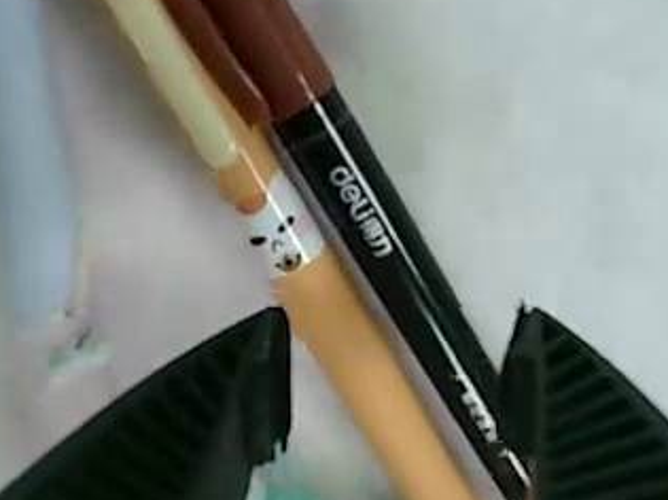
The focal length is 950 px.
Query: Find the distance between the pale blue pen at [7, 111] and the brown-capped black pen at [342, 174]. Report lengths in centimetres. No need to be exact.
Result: 5 centimetres
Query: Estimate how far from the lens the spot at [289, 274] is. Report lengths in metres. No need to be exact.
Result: 0.16 metres
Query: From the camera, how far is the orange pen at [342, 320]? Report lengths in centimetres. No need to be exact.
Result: 16 centimetres
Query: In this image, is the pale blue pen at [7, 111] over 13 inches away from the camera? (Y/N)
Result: N
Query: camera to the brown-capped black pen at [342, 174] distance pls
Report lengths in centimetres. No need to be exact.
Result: 15 centimetres
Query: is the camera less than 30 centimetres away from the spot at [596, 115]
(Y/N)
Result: Y
